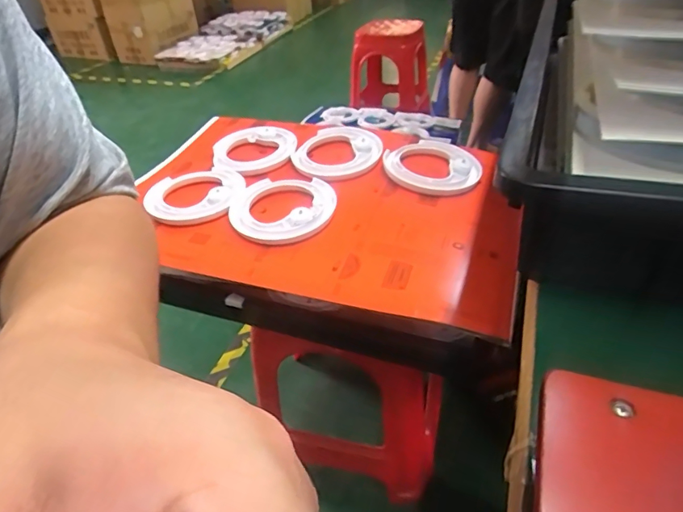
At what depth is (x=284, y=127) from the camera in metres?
0.761

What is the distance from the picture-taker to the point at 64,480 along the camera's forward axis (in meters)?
0.077

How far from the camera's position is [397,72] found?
2.086 meters

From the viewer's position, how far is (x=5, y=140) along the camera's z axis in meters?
0.210

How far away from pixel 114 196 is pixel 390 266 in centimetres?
29.9

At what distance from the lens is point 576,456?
0.149 metres

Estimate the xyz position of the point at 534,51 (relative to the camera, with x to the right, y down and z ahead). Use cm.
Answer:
(16.6, -17.6, 39.4)

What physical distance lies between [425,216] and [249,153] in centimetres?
33.7

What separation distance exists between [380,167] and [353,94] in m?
1.923

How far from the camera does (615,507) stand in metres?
0.137

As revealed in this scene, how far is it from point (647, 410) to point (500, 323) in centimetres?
26.7

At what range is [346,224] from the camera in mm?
572

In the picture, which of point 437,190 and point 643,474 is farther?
point 437,190

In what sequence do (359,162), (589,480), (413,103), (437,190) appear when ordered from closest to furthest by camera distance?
(589,480), (437,190), (359,162), (413,103)

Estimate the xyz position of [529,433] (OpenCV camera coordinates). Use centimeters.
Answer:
(8.4, 7.9, 20.4)

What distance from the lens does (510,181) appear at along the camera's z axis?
0.763 ft

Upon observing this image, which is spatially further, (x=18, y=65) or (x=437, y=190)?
(x=437, y=190)

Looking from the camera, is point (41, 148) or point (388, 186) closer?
point (41, 148)

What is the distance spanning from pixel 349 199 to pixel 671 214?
0.429 metres

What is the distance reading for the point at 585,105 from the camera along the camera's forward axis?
0.267 meters

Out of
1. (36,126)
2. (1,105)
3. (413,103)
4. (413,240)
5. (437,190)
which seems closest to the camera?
(1,105)

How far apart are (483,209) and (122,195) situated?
16.44 inches

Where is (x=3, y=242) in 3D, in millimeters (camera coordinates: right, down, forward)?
(-175, -7, 237)
